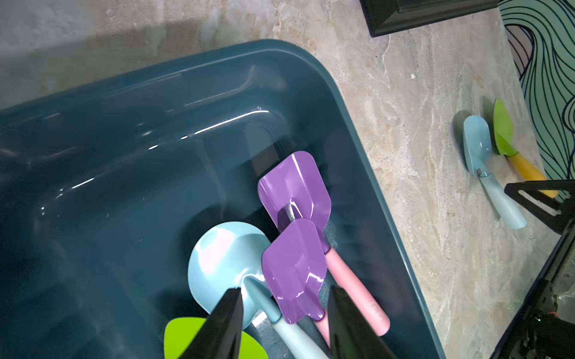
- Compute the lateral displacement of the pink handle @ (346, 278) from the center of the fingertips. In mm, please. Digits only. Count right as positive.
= 65
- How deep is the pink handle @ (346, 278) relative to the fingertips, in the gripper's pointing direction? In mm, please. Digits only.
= 84
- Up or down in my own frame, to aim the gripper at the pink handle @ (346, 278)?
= down
